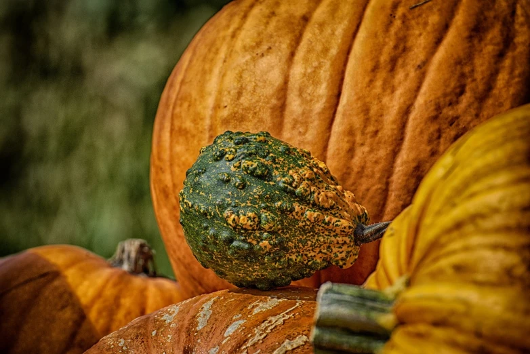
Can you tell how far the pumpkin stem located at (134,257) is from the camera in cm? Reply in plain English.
Roughly 62.5 cm.
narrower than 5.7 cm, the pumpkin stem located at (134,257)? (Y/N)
Y
